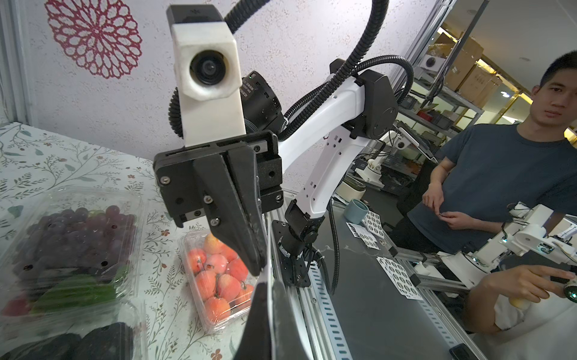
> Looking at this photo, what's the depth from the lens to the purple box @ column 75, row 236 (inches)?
I'd say 11.3 in.
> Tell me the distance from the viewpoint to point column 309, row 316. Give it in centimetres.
Looks like 42.6 cm.
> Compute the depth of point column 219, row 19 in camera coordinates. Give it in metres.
Around 0.113 m.
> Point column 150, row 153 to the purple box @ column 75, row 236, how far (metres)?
I get 0.437 m.
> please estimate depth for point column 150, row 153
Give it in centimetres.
Somewhere near 67.5 cm.
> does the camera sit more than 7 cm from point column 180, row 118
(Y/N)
Y.
